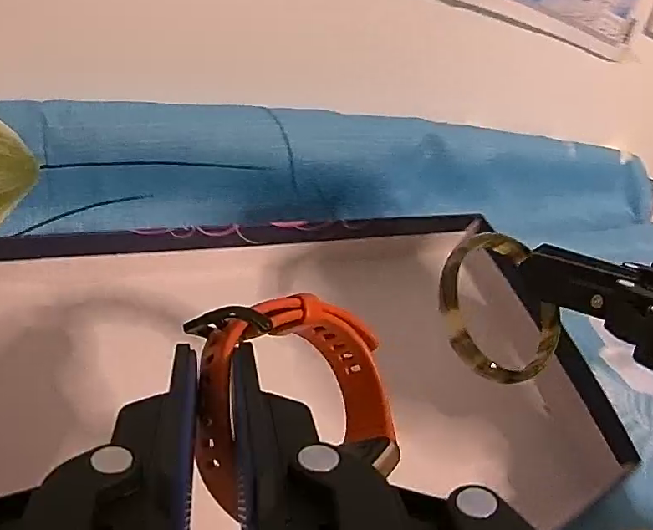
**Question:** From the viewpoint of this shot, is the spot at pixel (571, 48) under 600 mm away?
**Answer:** yes

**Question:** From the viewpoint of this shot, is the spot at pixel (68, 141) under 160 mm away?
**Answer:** no

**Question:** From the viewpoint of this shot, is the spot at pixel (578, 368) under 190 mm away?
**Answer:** no

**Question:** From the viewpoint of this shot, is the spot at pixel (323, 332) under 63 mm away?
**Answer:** no

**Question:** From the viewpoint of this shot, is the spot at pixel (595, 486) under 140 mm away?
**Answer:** no

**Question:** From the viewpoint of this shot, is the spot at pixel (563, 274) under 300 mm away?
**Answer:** yes

